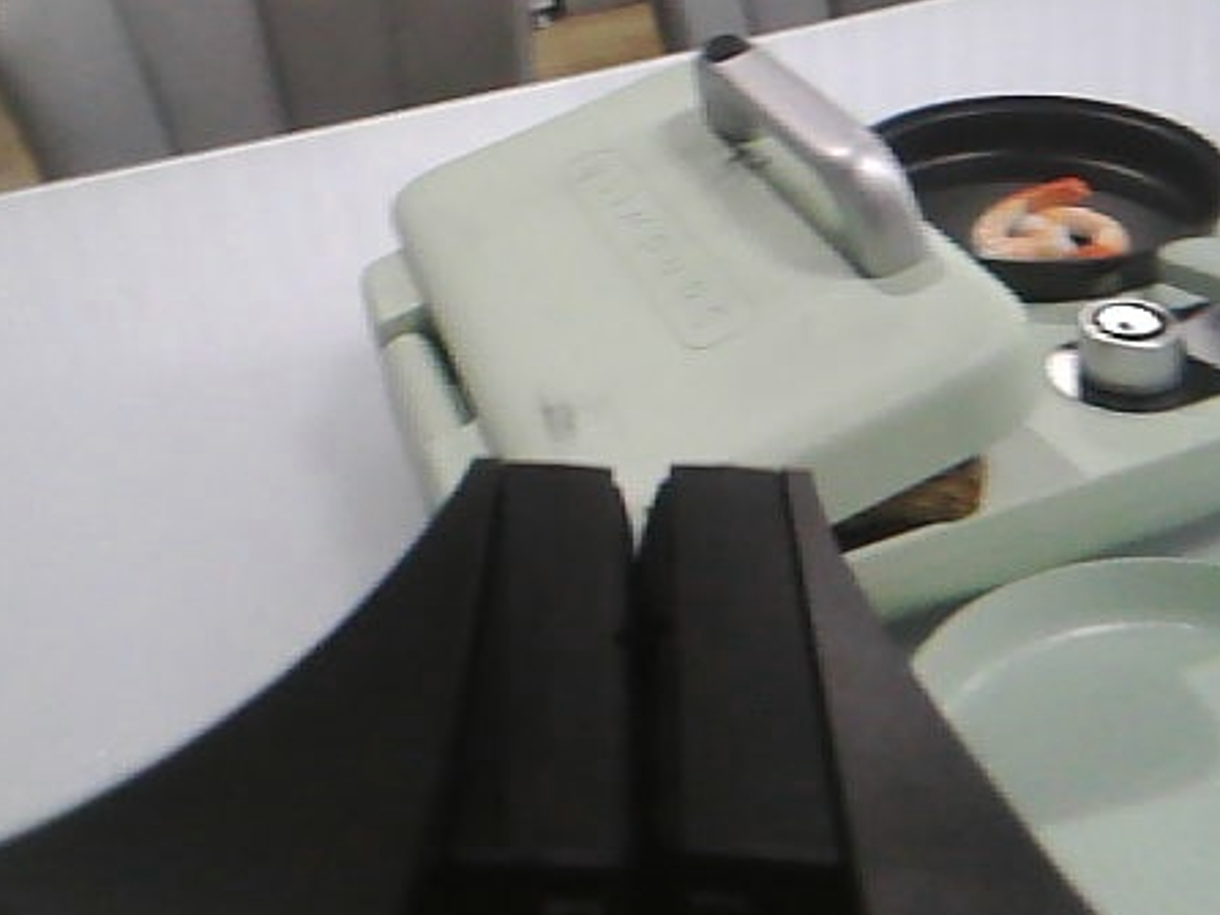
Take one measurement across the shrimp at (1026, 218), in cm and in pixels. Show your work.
Physical span: about 5.5 cm
Opposite edges: (978, 218), (1114, 218)
Span in the image = 1114 - 978 = 136 px
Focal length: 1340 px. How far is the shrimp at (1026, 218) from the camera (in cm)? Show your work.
Distance = focal length * physical span / span in the image = 1340 * 5.5 / 136 = 54.2 cm
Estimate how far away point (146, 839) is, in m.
0.064
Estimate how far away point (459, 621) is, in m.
0.088
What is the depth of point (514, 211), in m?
0.517
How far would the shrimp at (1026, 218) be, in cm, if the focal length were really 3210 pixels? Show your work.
Distance = focal length * physical span / span in the image = 3210 * 5.5 / 136 = 129.8 cm
